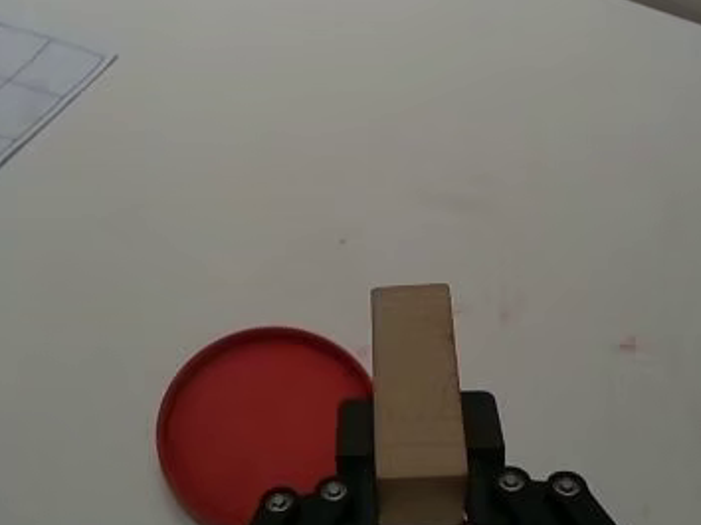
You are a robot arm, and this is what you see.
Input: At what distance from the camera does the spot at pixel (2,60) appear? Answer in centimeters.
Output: 33.5 cm.
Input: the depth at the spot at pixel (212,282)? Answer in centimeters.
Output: 27.7 cm.
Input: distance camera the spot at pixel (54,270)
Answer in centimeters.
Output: 27.6 cm.
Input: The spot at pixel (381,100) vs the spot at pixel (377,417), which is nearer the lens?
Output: The spot at pixel (377,417).
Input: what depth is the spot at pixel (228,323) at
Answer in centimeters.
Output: 26.8 cm.
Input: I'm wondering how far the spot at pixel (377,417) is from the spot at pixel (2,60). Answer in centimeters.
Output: 26.0 cm.
